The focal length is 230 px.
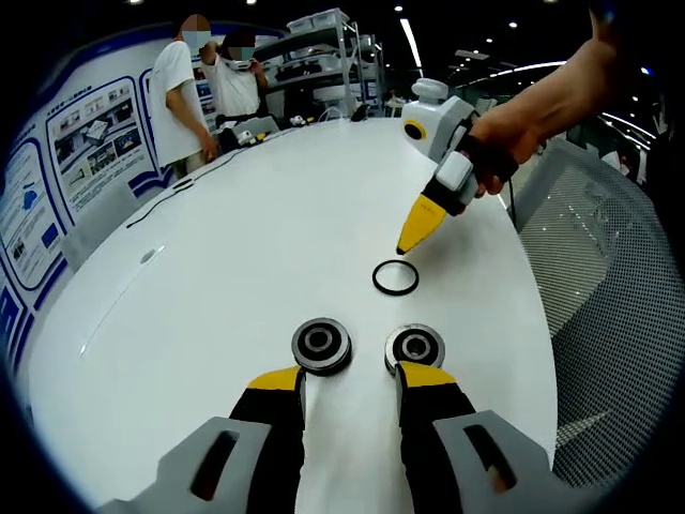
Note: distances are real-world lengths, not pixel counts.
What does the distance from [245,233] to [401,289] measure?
0.775 feet

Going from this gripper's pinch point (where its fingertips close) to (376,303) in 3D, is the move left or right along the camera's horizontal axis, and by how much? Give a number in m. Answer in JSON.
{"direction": "right", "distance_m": 0.023}

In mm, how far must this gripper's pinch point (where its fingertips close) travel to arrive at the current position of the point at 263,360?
85

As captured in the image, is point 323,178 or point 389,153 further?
point 389,153

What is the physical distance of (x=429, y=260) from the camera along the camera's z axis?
22.5 centimetres

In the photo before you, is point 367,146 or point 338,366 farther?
point 367,146

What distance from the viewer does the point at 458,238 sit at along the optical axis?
247 millimetres

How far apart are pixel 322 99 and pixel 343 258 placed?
2755mm

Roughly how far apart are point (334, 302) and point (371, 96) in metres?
3.725

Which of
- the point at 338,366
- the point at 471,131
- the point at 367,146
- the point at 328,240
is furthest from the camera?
the point at 367,146

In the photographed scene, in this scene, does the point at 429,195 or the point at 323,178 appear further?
the point at 323,178

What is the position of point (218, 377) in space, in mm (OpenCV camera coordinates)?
(-105, 96, 148)

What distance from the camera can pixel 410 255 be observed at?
0.768 feet

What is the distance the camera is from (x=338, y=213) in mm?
316

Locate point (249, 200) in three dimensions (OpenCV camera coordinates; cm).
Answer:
(-18.9, -11.9, 40.5)

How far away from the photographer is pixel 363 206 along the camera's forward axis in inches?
12.80

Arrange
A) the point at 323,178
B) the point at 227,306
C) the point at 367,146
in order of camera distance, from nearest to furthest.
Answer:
1. the point at 227,306
2. the point at 323,178
3. the point at 367,146

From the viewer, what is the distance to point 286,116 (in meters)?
2.140

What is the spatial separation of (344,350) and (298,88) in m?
3.119

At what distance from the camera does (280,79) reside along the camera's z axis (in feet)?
5.893

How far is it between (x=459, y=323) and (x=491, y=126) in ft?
0.629

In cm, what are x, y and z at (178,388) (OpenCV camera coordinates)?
(-14.9, 11.2, 13.6)

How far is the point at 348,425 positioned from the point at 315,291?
124mm

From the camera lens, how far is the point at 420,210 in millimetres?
179

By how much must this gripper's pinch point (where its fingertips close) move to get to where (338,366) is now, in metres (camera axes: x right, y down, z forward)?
(-0.009, 0.014, 0.029)

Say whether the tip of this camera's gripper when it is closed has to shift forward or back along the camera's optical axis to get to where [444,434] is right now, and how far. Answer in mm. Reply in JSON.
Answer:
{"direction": "back", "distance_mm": 65}

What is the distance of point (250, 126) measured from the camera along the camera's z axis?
119.6 cm
